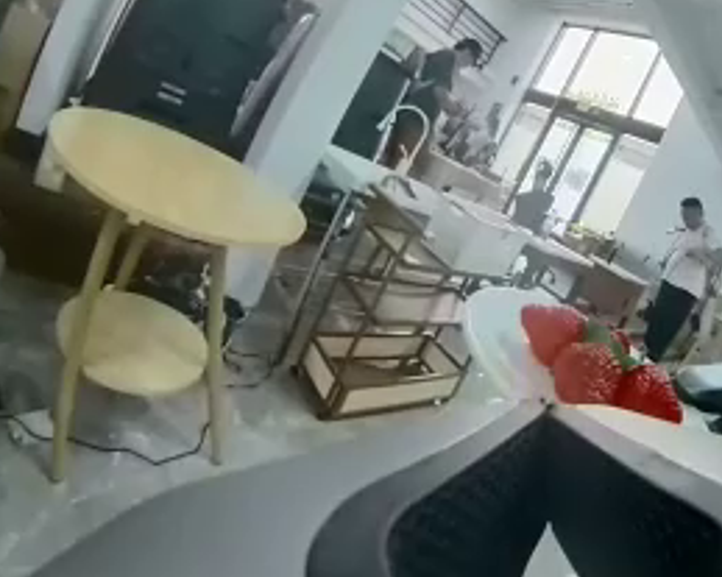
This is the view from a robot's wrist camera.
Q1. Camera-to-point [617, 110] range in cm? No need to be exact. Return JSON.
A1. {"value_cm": 441}

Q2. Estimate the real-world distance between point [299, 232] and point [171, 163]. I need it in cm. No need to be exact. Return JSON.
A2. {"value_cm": 30}

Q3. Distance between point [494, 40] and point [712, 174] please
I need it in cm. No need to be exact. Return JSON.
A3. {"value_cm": 409}

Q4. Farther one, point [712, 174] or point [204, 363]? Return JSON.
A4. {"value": "point [712, 174]"}

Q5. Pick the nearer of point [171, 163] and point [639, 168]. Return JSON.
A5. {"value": "point [171, 163]"}

